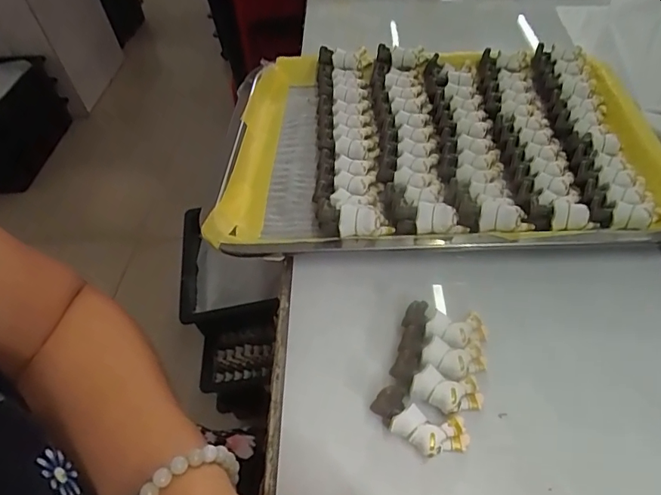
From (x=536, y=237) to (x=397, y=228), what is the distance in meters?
0.094

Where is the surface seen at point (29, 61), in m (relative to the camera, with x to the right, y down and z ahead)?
(-1.183, -0.735, 2.037)

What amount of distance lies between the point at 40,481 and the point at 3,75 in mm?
2310

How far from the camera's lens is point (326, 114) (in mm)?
436

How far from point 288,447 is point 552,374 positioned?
0.507 ft

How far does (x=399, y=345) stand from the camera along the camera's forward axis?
0.917ft

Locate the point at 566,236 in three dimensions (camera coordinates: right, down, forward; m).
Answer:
(0.157, -0.007, 0.314)

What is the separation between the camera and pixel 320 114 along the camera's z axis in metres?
0.444

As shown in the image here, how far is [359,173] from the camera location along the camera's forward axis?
0.382 m

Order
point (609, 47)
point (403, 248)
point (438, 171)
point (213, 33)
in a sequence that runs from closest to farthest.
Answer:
point (403, 248) < point (438, 171) < point (609, 47) < point (213, 33)

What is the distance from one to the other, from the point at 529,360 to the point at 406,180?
158 mm

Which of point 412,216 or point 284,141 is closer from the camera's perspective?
point 412,216

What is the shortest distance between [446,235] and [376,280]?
57mm

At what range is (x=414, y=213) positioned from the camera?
0.323m

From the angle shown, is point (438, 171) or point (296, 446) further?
point (438, 171)

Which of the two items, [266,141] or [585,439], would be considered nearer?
[585,439]

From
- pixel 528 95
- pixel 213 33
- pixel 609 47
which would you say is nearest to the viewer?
pixel 528 95

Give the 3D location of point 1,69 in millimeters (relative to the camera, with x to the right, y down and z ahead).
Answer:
(-1291, -705, 2047)

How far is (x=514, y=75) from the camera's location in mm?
446

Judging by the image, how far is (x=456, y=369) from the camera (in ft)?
0.866

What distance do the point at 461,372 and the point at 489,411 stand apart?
2.8 centimetres

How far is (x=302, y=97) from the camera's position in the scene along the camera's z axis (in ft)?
1.652

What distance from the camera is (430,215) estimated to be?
1.076 feet
